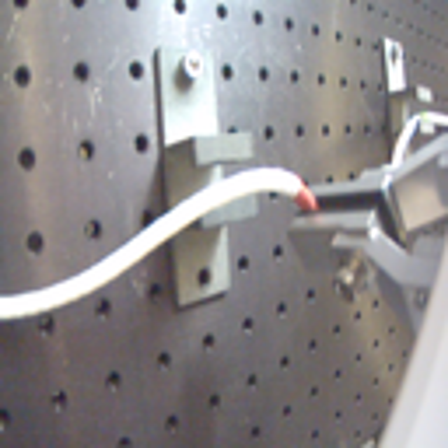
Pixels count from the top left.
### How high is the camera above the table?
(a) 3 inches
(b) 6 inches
(b) 6 inches

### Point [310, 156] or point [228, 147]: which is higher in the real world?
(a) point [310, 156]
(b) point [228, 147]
(b) point [228, 147]

